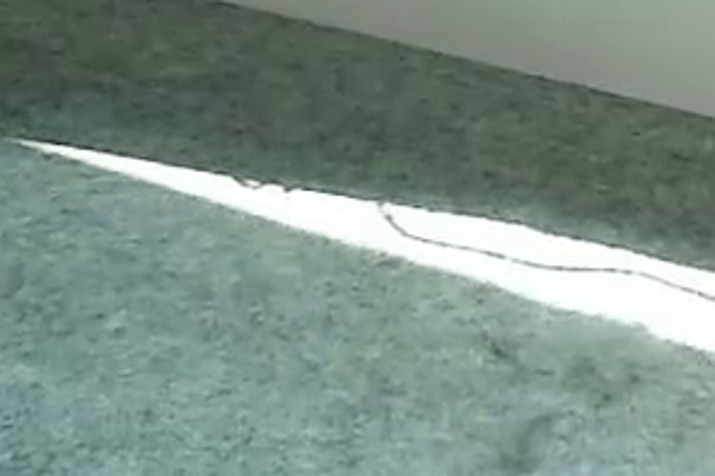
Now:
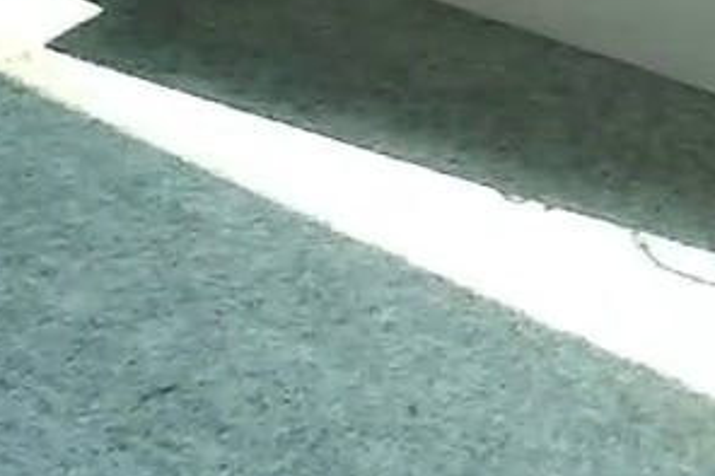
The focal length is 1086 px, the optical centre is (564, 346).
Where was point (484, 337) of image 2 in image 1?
[224, 330]
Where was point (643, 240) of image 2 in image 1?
[388, 211]
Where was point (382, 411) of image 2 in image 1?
[115, 422]
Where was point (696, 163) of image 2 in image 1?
[441, 127]
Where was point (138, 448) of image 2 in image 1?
out of view
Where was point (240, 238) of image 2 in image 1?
out of view
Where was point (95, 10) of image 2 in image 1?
out of view
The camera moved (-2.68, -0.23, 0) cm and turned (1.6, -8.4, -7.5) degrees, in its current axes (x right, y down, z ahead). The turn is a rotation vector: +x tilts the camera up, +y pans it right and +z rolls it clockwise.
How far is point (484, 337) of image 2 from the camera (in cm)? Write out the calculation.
In image 1: (224, 330)
Lens distortion: small
Without the rotation = (224, 330) rotated by (-1.6, 8.4, 7.5) degrees = (395, 328)
Shift in x = 395 - 484 = -89 px
Pixels from centre = 395 - 564 = -169 px
Depth = (focal length · move right - pixels from centre · move ahead) / shift = (1086 · (-2.68) - (-169) · 0) / (-89) = (-2910.48 - 0) / (-89) = -2910.48 / (-89) = 32.7 cm
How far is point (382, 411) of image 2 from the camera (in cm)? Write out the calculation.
In image 1: (115, 422)
Lens distortion: small
Without the rotation = (115, 422) rotated by (-1.6, 8.4, 7.5) degrees = (283, 402)
Shift in x = 283 - 382 = -99 px
Pixels from centre = 283 - 564 = -281 px
Depth = (focal length · move right - pixels from centre · move ahead) / shift = (1086 · (-2.68) - (-281) · 0) / (-99) = (-2910.48 - 0) / (-99) = -2910.48 / (-99) = 29.4 cm
